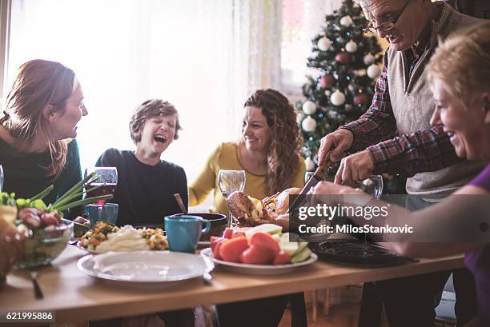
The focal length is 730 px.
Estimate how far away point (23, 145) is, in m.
2.464
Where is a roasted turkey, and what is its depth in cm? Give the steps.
Position in the image: (261, 209)
Edges: (229, 210), (288, 206)
Apparent size = sqrt((288 - 229)^2 + (210 - 206)^2) = 59 px
Actual size: about 16.9 cm
Distance from the camera = focal length * actual size / apparent size = 730 * 16.9 / 59 = 209.1 cm
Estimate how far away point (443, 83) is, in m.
1.649
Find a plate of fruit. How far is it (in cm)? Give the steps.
Position in the image: (259, 250)
Edges: (202, 249), (315, 254)
Apparent size = sqrt((315 - 202)^2 + (254 - 249)^2) = 113 px
Actual size: about 25.6 cm
Distance from the camera = focal length * actual size / apparent size = 730 * 25.6 / 113 = 165.4 cm
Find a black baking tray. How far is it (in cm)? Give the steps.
Position in the image: (355, 253)
Edges: (308, 245), (403, 259)
Apparent size = sqrt((403 - 308)^2 + (259 - 245)^2) = 96 px
Actual size: about 23.3 cm
Distance from the camera = focal length * actual size / apparent size = 730 * 23.3 / 96 = 177.2 cm
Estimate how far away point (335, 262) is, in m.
1.736
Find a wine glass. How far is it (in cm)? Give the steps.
Position in the image: (230, 184)
Edges: (230, 225), (231, 170)
Apparent size = sqrt((231 - 230)^2 + (225 - 170)^2) = 55 px
Actual size: about 17.3 cm
Distance from the camera = focal length * actual size / apparent size = 730 * 17.3 / 55 = 229.6 cm
